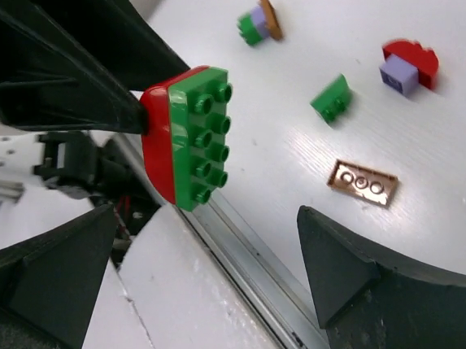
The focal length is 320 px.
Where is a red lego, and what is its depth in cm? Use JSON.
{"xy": [410, 51], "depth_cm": 32.5}
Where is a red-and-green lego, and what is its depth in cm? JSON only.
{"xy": [186, 151], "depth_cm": 13.6}
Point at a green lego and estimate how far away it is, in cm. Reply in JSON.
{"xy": [198, 98], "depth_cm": 12.8}
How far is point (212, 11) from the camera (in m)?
0.551
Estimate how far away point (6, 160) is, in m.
0.411
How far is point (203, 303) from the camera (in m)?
0.408
